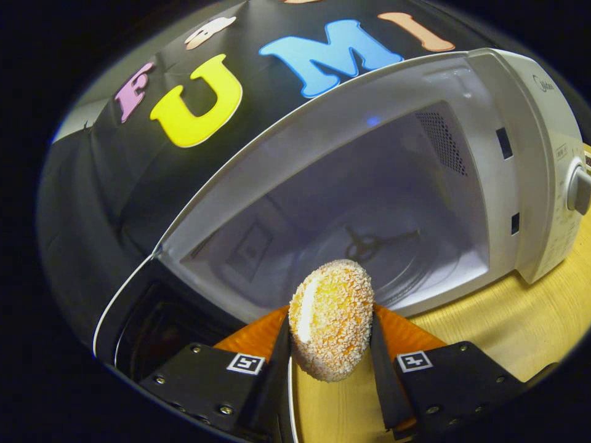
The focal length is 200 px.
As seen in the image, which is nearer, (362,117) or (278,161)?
(362,117)

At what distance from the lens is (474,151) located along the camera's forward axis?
74 mm

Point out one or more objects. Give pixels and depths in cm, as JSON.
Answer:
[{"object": "round crumb-coated croquette", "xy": [332, 320], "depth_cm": 9.8}]

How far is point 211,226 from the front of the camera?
0.134 metres

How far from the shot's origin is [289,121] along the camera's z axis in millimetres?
84

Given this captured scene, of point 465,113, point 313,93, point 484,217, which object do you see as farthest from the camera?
point 313,93

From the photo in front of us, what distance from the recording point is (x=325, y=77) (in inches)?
14.01

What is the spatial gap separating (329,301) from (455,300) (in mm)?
159

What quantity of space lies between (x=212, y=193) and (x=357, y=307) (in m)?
0.120

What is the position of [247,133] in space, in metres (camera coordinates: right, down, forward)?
(-0.137, -0.267, 0.472)

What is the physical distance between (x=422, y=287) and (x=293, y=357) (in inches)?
5.49

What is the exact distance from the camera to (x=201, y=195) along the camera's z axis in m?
0.120

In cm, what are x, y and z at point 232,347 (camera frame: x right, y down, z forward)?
(-3.6, 7.1, 7.7)

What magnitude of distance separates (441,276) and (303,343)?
14.7cm

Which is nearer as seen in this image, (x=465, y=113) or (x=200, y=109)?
(x=465, y=113)

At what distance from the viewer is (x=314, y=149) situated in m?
0.090

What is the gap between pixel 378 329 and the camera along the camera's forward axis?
0.088 meters

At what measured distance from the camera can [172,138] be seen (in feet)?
1.559
